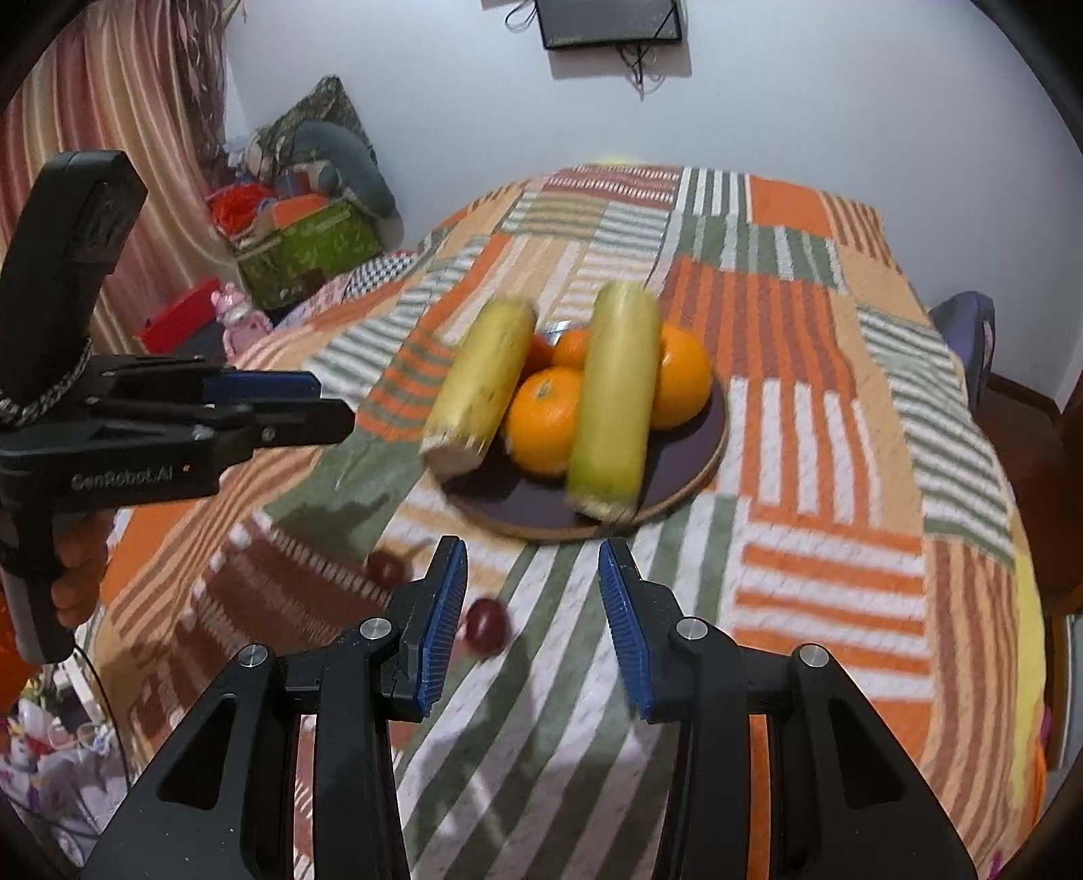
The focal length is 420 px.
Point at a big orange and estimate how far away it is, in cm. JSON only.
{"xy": [539, 423], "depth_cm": 21.5}
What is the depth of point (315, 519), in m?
0.24
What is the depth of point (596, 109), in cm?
93.0
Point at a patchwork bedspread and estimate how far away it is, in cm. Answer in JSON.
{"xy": [855, 520], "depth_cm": 17.2}
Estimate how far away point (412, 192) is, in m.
1.34
